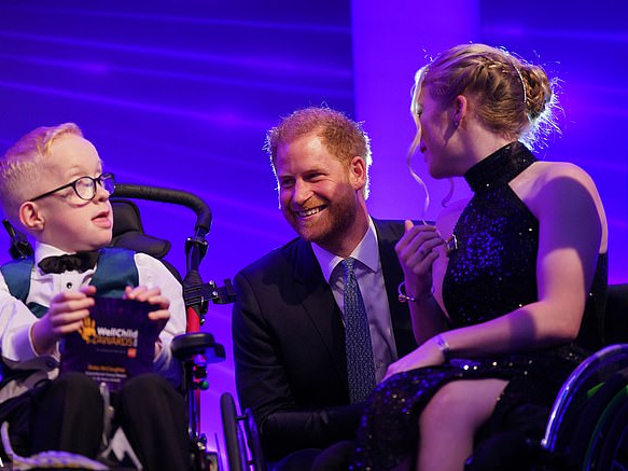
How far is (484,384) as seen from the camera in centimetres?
432

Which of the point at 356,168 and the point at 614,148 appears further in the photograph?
the point at 614,148

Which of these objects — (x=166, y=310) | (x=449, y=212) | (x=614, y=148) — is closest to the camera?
(x=166, y=310)

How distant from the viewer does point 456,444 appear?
4.16 meters

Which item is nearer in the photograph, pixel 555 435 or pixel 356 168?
pixel 555 435

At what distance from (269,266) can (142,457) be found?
6.27 ft

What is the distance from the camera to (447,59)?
5321mm

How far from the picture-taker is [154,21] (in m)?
10.00

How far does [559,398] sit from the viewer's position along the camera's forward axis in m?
4.00

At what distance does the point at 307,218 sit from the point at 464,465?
207 centimetres

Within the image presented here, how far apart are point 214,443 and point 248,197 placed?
4.19 ft

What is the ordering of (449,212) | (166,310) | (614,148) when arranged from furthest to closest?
(614,148) → (449,212) → (166,310)

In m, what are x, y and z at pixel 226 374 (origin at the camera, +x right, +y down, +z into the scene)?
(-0.44, 0.71, 9.80)

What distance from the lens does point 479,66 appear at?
204 inches

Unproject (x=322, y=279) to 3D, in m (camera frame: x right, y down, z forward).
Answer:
(0.03, 0.14, 6.05)

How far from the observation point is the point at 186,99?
10022 millimetres

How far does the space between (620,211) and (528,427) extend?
4.93 meters

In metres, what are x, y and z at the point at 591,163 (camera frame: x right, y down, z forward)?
(1.31, -0.34, 9.14)

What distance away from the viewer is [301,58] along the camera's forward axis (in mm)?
10164

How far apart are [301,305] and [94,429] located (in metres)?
1.72

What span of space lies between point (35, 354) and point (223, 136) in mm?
5196

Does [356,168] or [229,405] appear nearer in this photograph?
[229,405]

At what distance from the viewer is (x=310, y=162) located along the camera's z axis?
611 centimetres
